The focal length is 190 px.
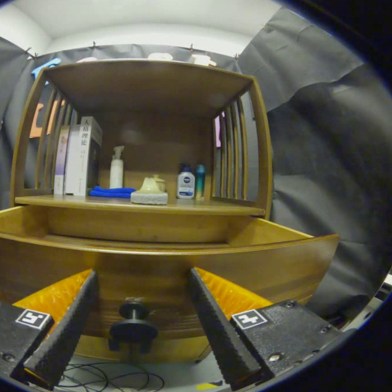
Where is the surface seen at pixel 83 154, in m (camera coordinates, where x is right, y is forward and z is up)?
(-0.307, 0.442, 0.139)

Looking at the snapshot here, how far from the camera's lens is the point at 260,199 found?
0.407m

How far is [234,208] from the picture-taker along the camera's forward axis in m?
0.409

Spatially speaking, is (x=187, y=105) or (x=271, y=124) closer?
(x=187, y=105)

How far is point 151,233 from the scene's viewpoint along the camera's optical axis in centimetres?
44.8

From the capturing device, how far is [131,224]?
17.02 inches

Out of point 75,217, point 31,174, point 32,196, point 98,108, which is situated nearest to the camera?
point 32,196

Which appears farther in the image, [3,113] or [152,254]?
[3,113]

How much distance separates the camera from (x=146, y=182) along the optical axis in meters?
0.367

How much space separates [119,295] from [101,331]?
0.068m

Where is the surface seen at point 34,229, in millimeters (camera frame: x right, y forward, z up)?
(-350, 294, -87)

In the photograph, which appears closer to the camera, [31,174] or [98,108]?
[98,108]

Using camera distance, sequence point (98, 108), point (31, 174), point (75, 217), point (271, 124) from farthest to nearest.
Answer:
point (271, 124), point (31, 174), point (98, 108), point (75, 217)

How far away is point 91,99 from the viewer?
467mm

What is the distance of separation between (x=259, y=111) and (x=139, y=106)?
420 millimetres

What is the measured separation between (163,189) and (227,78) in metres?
0.442

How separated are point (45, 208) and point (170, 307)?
41.1 centimetres

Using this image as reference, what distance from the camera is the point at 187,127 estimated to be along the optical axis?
2.247 ft

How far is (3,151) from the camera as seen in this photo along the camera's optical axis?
64.4 cm

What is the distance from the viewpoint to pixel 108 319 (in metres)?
0.126

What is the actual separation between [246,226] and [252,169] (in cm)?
66.3

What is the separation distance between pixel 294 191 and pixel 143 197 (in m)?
0.811

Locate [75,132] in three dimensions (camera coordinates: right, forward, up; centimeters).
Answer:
(-33.7, 43.1, 22.1)
